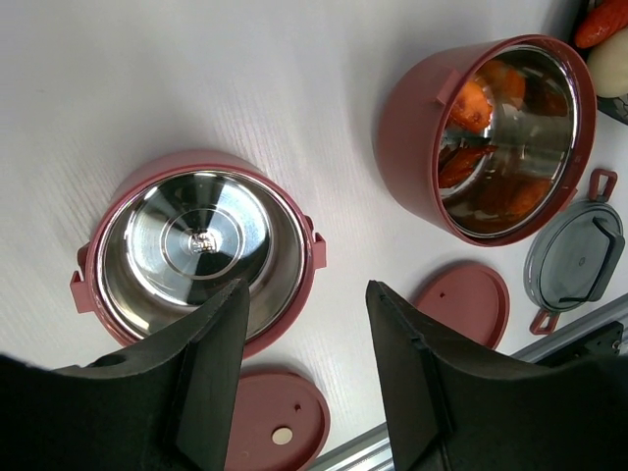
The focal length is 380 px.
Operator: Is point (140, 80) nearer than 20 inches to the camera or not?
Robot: Yes
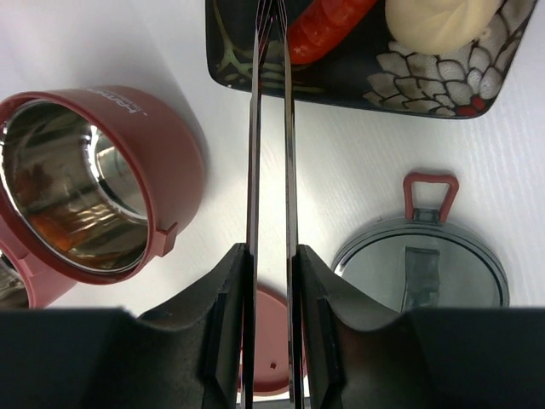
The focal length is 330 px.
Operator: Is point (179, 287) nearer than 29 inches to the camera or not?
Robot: Yes
